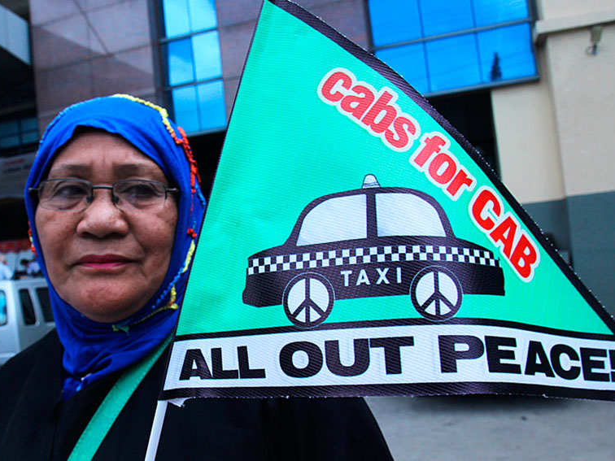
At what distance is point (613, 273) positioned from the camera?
9.72 m

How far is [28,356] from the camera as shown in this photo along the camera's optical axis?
1669 millimetres

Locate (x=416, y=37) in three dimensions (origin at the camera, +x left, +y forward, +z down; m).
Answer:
(-2.32, 11.25, -4.09)

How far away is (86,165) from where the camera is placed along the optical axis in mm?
1367

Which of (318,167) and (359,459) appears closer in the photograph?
(318,167)

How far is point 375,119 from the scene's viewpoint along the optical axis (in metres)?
0.95

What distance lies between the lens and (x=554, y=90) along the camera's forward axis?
1026 cm

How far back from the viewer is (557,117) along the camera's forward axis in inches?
402

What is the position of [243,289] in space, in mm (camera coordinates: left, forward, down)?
(114, 948, 106)

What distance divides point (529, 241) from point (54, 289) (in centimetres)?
127

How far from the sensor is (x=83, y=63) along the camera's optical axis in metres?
13.4

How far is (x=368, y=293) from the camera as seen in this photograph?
2.97ft

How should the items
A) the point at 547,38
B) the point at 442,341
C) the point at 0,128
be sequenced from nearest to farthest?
the point at 442,341 → the point at 547,38 → the point at 0,128

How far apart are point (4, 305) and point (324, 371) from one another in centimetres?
849

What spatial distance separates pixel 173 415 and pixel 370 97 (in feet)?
2.72

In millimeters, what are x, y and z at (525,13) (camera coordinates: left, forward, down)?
(-4412, 10751, -4403)

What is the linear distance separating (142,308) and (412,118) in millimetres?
872

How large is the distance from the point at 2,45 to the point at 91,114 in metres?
14.4

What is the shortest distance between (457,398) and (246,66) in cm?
584

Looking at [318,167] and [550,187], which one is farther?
[550,187]

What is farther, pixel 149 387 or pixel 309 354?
pixel 149 387

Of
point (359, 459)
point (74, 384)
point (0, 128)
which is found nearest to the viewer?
point (359, 459)

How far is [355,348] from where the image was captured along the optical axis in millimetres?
896
